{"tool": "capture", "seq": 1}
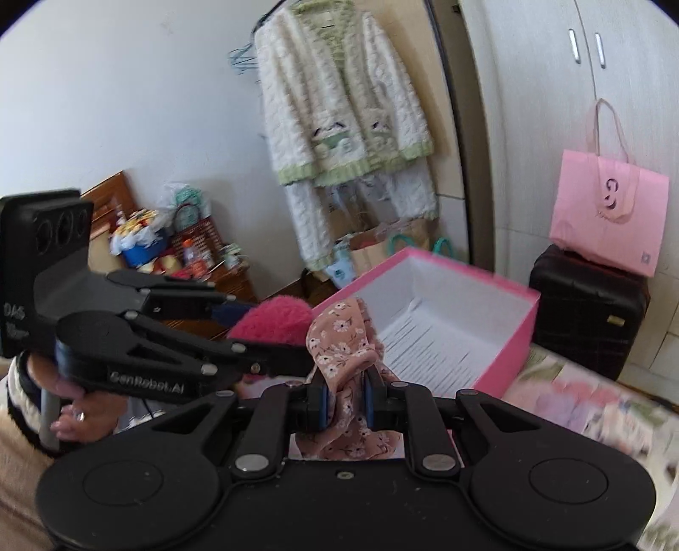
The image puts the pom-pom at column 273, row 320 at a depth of 0.172 m.
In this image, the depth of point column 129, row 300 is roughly 0.143 m.
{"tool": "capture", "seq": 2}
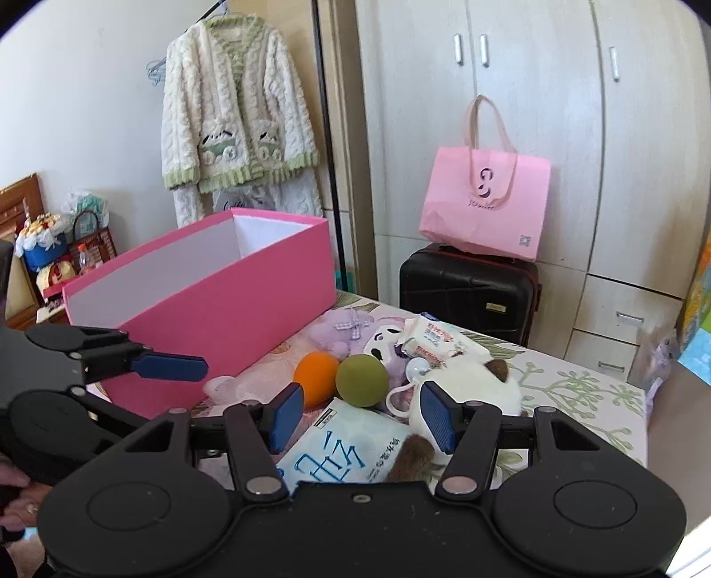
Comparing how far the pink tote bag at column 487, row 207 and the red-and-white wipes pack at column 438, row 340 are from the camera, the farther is the pink tote bag.
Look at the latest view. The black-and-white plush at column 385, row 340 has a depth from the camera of 0.290 m.
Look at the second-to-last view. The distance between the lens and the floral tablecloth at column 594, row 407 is 0.242 m.
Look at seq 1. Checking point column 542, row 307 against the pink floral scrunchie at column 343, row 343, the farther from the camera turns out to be point column 542, row 307.
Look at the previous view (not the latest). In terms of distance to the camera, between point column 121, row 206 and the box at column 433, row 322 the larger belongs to point column 121, row 206.
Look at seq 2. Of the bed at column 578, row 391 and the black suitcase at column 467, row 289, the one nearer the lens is the bed.
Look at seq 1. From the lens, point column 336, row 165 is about 0.917 m away.
